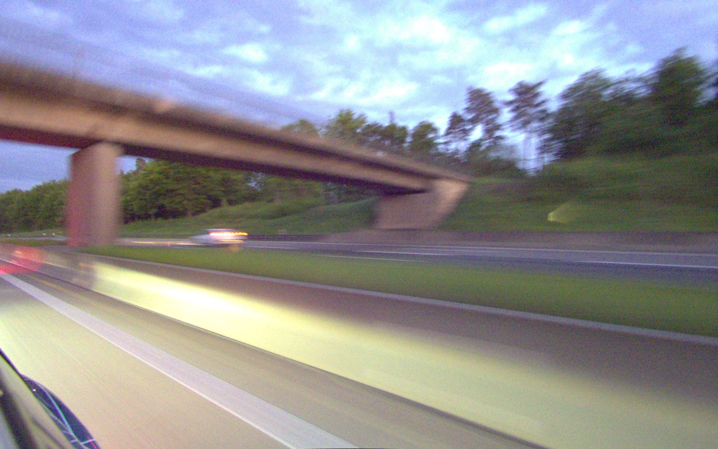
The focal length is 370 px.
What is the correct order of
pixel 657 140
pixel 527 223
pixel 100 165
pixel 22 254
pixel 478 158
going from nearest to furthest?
pixel 100 165
pixel 22 254
pixel 527 223
pixel 657 140
pixel 478 158

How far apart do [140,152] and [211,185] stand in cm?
5718

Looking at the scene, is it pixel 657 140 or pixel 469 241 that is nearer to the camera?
pixel 469 241

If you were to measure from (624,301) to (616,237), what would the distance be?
24.2 metres

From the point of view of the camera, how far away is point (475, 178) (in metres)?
37.1

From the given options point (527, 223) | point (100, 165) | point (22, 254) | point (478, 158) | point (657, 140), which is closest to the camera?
point (100, 165)

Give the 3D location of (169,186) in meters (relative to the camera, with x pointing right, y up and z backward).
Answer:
(-34.31, 6.70, -69.61)

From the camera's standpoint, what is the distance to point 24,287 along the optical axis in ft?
31.3

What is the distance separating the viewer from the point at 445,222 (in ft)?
101

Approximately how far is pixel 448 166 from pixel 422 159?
4.53 meters

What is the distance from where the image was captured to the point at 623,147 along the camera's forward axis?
36.2 metres

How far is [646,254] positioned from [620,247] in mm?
3730

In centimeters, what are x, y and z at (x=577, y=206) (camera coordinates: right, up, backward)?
(1620, 117, -2694)

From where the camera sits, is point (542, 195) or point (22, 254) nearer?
point (22, 254)

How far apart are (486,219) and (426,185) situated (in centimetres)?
622

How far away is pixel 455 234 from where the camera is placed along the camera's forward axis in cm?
2888

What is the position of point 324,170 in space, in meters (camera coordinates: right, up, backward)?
(-1.79, 3.19, -23.09)

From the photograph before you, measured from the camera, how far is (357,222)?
3850cm

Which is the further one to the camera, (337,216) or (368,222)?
(337,216)

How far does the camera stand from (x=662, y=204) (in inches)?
958

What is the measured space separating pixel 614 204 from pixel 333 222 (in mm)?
25762

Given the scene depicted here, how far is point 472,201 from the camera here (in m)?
32.4

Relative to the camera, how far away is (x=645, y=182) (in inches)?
1016
